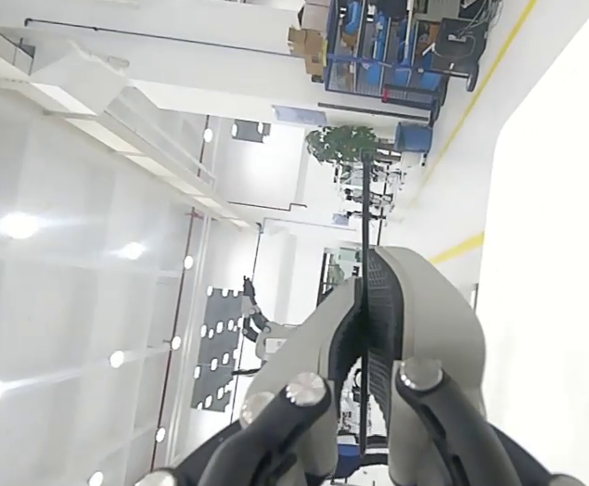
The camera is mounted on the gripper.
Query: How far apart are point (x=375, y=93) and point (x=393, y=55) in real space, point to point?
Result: Roughly 0.64 metres.
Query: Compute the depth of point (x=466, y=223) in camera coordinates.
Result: Maybe 3.42 metres.
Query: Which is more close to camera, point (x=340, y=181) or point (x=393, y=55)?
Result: Point (x=393, y=55), it seems.
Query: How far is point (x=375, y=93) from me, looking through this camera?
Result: About 5.22 metres.
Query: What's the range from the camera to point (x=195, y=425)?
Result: 7.54 metres, roughly.
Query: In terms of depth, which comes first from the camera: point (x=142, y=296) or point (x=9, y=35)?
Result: It looks like point (x=9, y=35) is nearer.
